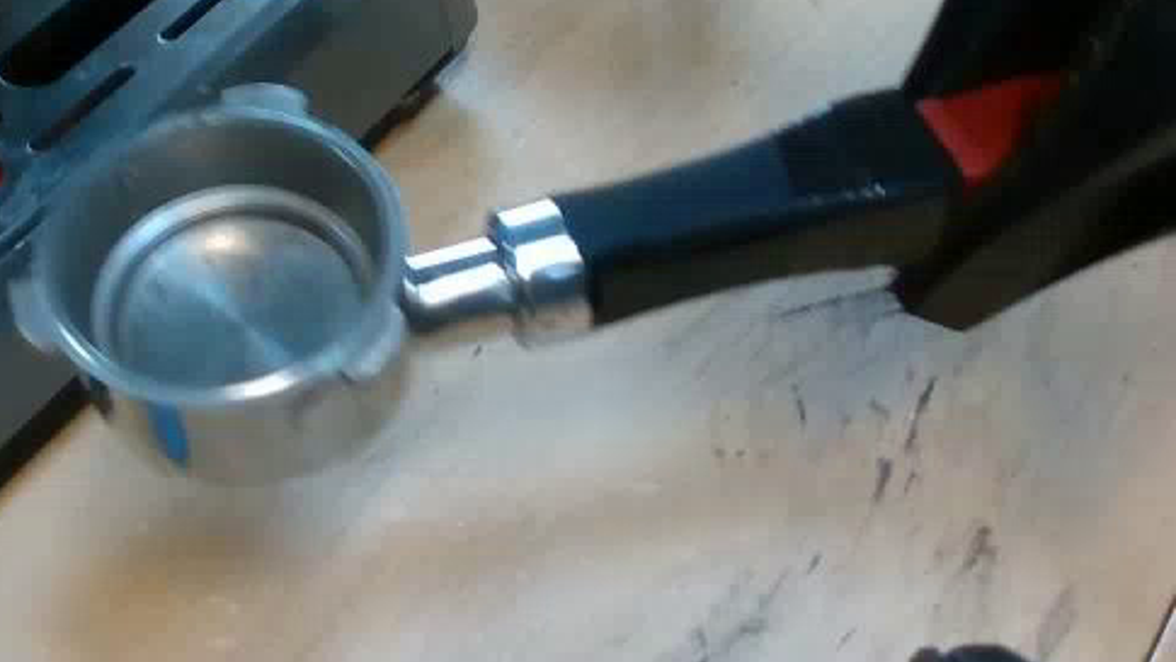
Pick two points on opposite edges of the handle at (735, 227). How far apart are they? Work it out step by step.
True span ≈ 6.9 cm
Endpoints: (584, 277), (948, 159)
Span in the image = sqrt((948 - 584)^2 + (277 - 159)^2) = 383 px
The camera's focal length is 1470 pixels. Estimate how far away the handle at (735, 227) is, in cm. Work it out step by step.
Depth = focal length * true span / span in the image = 1470 * 6.9 / 383 = 26.5 cm
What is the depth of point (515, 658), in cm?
33.7
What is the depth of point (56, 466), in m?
0.368
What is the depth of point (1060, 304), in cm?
40.0
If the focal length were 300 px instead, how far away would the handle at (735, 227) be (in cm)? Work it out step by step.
Depth = focal length * true span / span in the image = 300 * 6.9 / 383 = 5.4 cm
